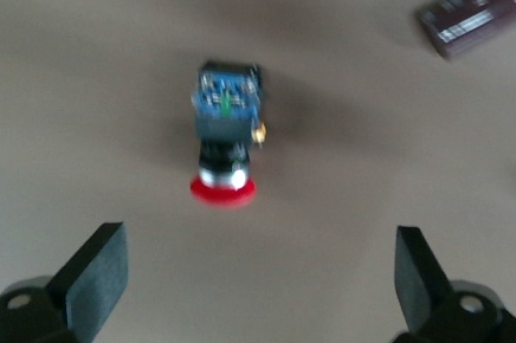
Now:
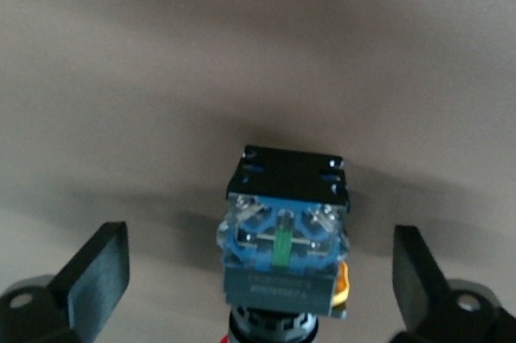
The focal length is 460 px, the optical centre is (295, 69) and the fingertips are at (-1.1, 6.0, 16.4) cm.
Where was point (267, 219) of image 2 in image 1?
[217, 89]
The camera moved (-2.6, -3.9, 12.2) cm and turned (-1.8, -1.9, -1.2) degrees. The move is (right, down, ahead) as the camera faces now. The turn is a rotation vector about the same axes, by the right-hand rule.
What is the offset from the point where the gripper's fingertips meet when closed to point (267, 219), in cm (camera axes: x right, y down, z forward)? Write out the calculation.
In image 1: (217, 89)
Lens distortion: small
Corrected for the turn = (217, 89) rotated by (1.8, 1.9, 1.2) degrees = (232, 73)
Shift in y = 73 − 219 = -146 px
Pixels from centre = 73 − 69 = 4 px
Depth = (focal length × move down − pixels from centre × move ahead) / shift = (460 × (-3.9) − 4 × 12.2) / (-146) = (-1794 − 48.8) / (-146) = -1842.8 / (-146) = 12.6 cm
Right of the camera = (x − centre x) × depth / focal length = (267 − 295) × 12.6 / 460 = -0.8 cm
Down from the camera = (y − centre y) × depth / focal length = (219 − 69) × 12.6 / 460 = 4.1 cm
Offset = (right, down, depth) − fingertips = (-0.8, 4.1, 12.6) − (-1.1, 6.0, 16.4) = (0.3, -1.9, -3.8) cm
Between the fingers? no
